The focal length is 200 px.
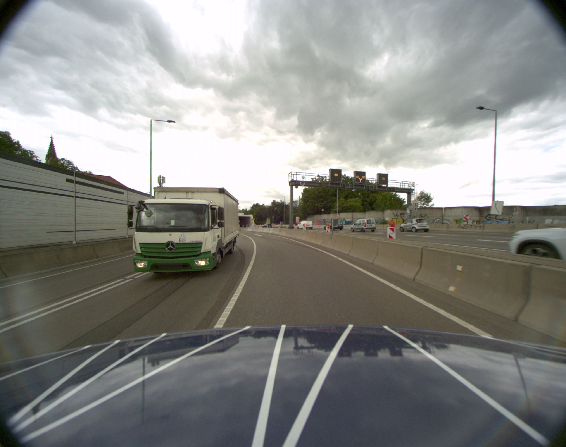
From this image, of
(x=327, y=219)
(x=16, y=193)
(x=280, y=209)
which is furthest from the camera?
(x=280, y=209)

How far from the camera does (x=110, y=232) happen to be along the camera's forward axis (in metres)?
14.4

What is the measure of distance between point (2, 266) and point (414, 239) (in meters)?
21.8

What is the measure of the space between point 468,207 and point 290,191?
28.3 metres

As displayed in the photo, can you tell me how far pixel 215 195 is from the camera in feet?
24.7

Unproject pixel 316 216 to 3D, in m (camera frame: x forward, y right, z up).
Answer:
(64.07, 10.38, 3.07)

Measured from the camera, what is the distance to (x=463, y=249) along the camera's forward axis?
981 cm

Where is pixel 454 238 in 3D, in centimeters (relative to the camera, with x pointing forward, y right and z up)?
(1529, 1308, -96)

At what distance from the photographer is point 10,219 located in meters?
8.50

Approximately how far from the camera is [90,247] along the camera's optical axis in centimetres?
1098

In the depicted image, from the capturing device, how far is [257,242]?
58.9ft

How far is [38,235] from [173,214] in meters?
8.16

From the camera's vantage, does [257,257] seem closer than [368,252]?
No

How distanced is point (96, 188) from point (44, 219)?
3869mm

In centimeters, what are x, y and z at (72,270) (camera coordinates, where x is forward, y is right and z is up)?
(891, -948, -199)

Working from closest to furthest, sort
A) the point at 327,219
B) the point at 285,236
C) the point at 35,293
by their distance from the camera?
the point at 35,293
the point at 285,236
the point at 327,219

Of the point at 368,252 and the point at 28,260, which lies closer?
the point at 368,252

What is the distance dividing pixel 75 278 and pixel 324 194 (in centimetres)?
6684

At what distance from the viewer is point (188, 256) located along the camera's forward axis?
19.3 feet

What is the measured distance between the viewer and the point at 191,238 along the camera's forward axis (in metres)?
5.89

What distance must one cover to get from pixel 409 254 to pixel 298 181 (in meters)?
19.4

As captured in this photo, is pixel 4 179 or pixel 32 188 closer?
pixel 4 179

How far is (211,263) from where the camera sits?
20.2 feet
